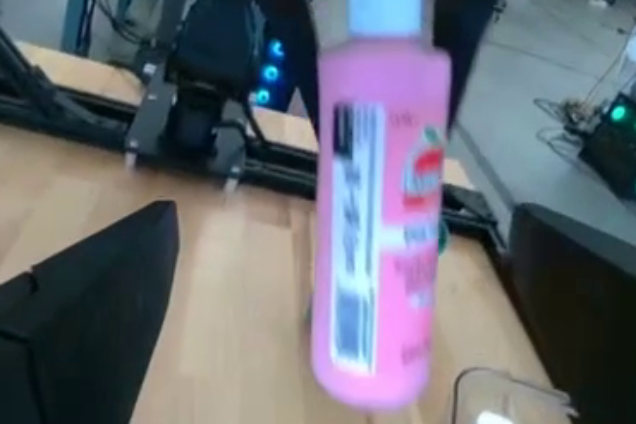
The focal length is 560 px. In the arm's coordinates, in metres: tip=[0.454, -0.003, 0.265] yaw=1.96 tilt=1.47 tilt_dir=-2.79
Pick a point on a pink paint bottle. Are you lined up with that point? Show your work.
Pink paint bottle: at (379, 191)
Going straight down, the gripper lands: below the picture
Gap right in the picture ≈ 0.025 m
Gap up in the picture ≈ 0.063 m
Picture right, in the arm's axes = (cos(yaw), sin(yaw)) = (cos(1.96), sin(1.96)) = (-0.379, 0.925)
Picture up, in the arm's axes = (-sin(yaw), cos(yaw)) = (-0.925, -0.379)
Move = gap right · picture right + gap up · picture up = 0.025 · (-0.379, 0.925) + 0.063 · (-0.925, -0.379) = (-0.068, -0.001) m
Goal = tip + move = (0.454, -0.003) + (-0.068, -0.001) = (0.386, -0.004) m
Length of the move = √((-0.068)² + (-0.001)²) = 0.068 m
Lined up (within 0.02 m)? 0.068 ≥ 0.02, so no
